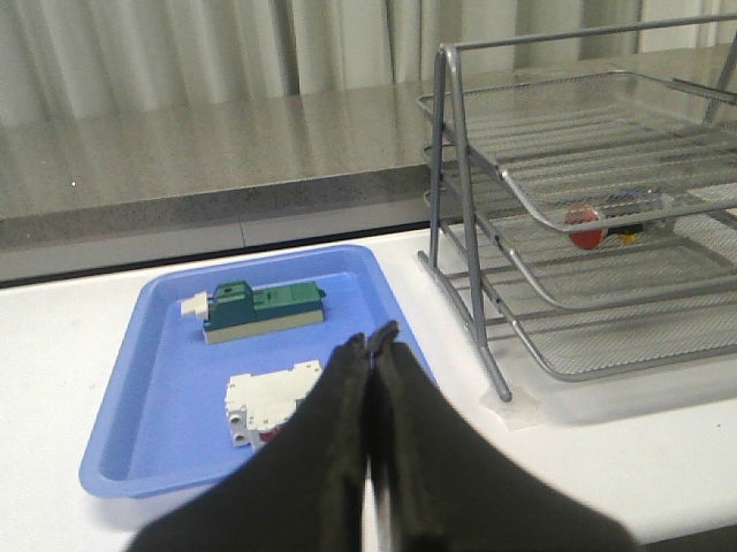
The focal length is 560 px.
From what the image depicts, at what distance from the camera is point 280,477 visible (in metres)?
0.069

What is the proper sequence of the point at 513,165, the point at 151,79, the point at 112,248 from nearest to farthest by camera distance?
the point at 513,165, the point at 112,248, the point at 151,79

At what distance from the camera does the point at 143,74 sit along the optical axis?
3.804 feet

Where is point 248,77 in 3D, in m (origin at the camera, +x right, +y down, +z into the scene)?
(-0.260, -0.372, 1.220)

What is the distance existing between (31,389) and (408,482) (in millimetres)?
570

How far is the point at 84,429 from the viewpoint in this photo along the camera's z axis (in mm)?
474

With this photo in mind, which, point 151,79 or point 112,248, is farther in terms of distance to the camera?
point 151,79

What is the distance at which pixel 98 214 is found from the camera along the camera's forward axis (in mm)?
694

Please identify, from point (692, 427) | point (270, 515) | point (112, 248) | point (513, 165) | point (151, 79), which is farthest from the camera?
point (151, 79)

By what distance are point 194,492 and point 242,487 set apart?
377 mm

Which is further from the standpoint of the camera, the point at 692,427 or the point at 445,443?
the point at 692,427

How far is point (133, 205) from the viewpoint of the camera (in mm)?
696

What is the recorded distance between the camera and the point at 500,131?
1.991 ft

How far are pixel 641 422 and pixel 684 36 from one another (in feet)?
3.860

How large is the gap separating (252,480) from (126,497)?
0.358 meters

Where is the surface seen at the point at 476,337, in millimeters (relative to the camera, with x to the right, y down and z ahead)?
(95, 78, 503)

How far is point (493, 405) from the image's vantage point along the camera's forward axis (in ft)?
1.502

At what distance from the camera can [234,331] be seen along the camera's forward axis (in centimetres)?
56.1

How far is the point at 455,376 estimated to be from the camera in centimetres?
49.4

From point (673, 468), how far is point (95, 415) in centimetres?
45.4

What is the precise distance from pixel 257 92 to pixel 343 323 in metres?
0.802

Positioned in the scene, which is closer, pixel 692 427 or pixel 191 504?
pixel 191 504

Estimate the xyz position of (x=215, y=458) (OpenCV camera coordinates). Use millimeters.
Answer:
(-115, 156, 427)
